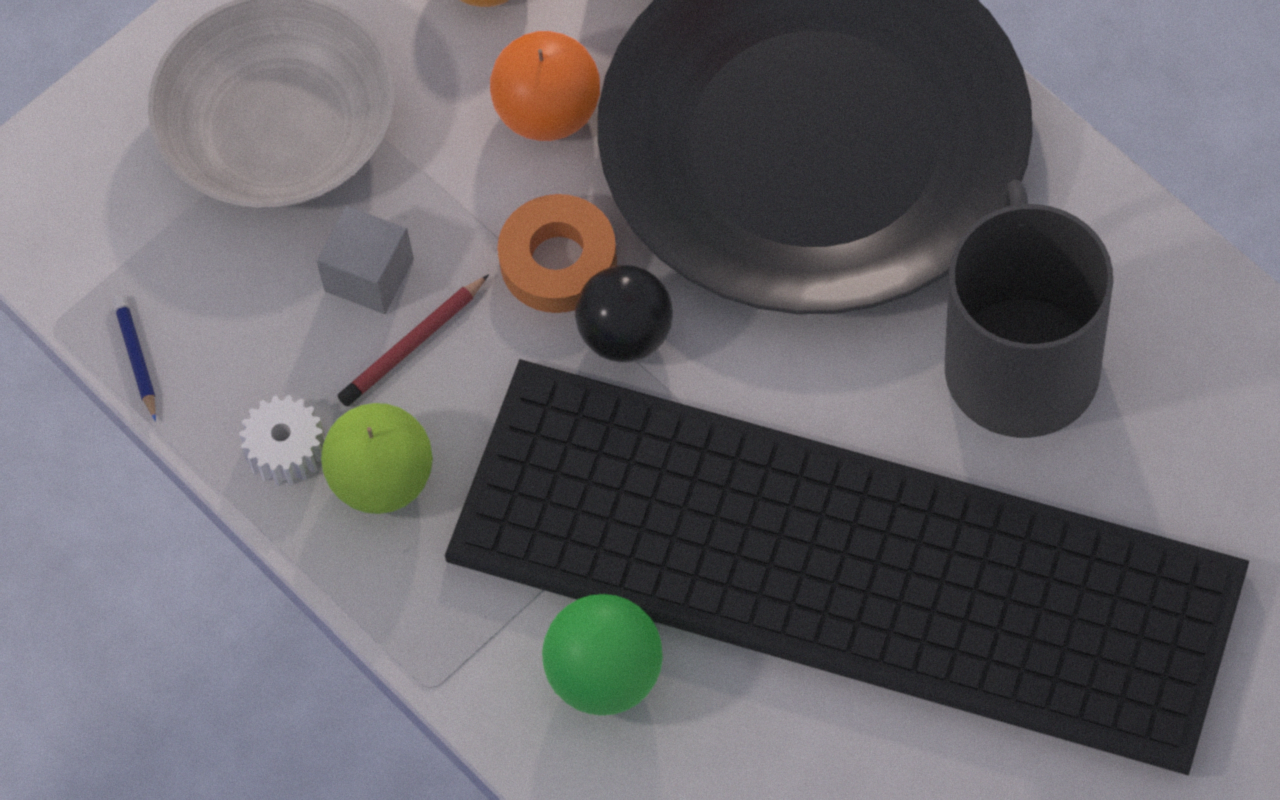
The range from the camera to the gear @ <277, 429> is 2.16 m.
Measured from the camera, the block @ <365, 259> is 2.18 m away.
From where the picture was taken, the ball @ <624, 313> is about 2.14 m away.
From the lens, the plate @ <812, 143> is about 2.24 m away.
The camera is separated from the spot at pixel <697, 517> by 2.13 m.
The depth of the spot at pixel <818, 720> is 2.09 m.
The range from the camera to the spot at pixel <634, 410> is 2.16 m.
